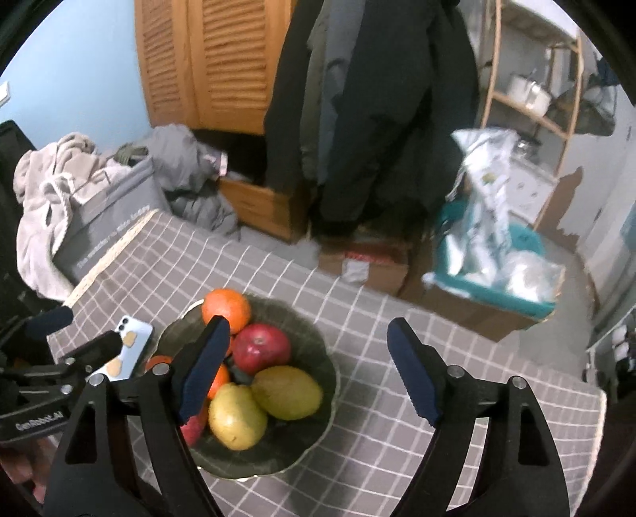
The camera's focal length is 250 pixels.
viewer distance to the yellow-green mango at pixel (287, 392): 21.8 centimetres
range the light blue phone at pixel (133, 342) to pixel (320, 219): 67.7 centimetres
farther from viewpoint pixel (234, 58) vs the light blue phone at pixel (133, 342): pixel (234, 58)
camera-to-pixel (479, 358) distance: 28.1 centimetres
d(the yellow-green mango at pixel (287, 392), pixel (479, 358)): 28.8 centimetres
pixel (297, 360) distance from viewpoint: 30.5 centimetres
